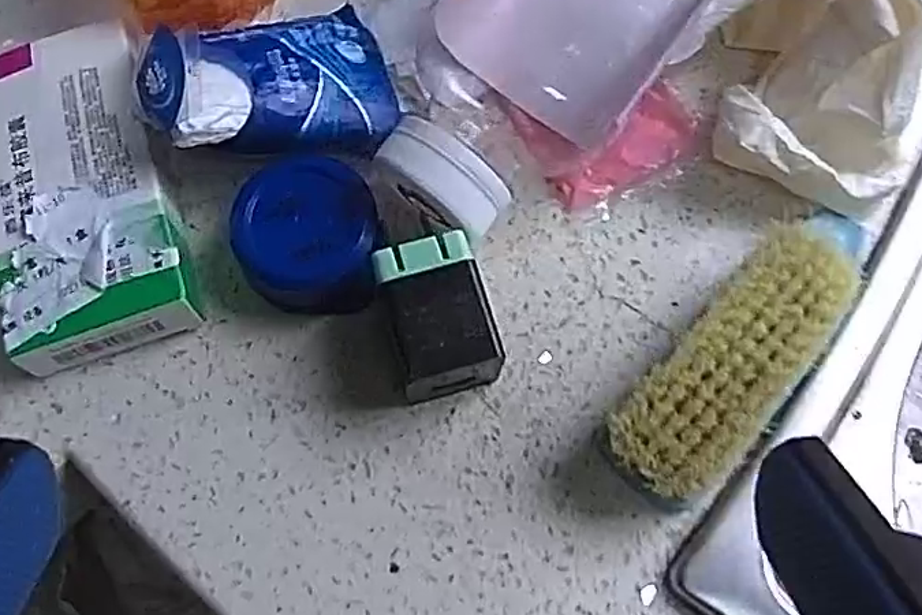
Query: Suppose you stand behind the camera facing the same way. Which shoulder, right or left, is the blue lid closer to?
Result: left
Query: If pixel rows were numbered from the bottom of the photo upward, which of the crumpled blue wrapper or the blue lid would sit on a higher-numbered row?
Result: the crumpled blue wrapper
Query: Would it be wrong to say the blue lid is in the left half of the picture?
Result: no
